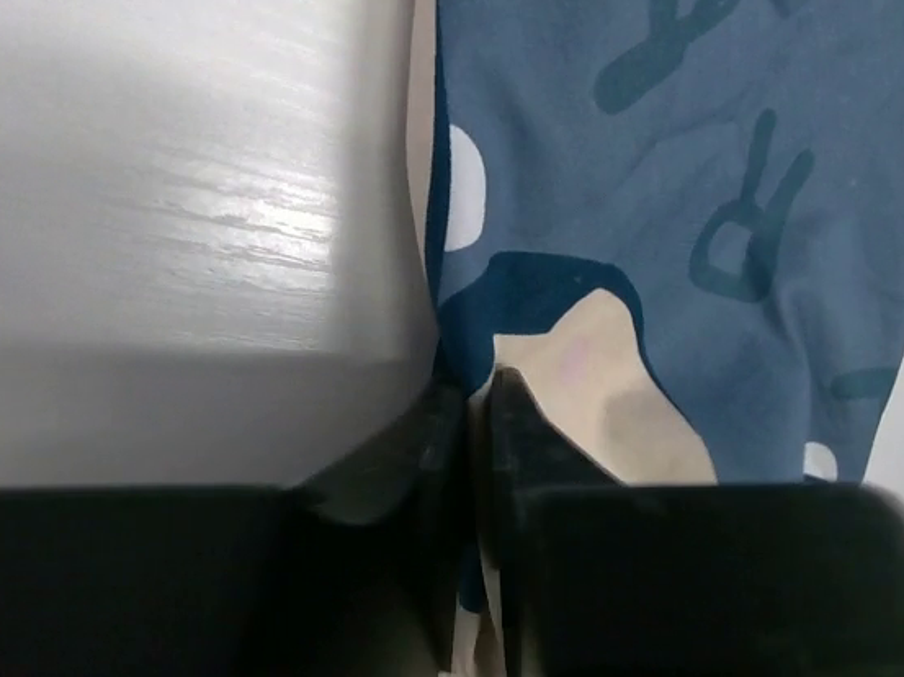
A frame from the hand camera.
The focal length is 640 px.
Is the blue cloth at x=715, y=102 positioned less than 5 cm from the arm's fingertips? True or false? false
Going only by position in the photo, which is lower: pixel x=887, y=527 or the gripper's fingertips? pixel x=887, y=527
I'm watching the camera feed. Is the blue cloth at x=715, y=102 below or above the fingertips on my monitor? above
